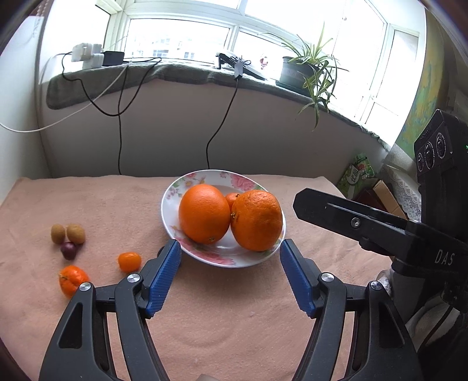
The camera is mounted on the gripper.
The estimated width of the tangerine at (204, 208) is 61 millimeters.
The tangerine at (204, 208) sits 195 millimeters from the camera.
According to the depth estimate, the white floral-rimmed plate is 214 millimeters from the camera.
